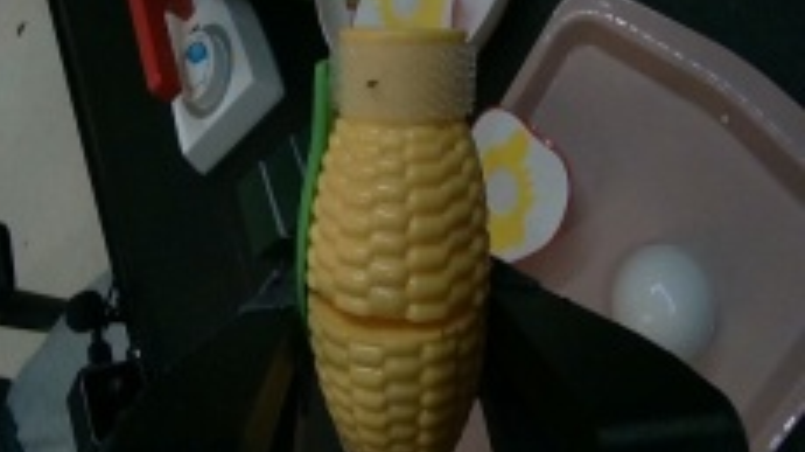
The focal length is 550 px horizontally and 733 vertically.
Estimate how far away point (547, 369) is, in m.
0.088
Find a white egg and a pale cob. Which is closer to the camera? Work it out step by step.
White egg: at (659, 292), depth ≈ 21.1 cm
Pale cob: at (400, 233), depth ≈ 9.0 cm
Depths: 9.0 < 21.1
Answer: pale cob
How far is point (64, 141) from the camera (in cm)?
168.1
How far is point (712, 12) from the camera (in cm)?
22.6
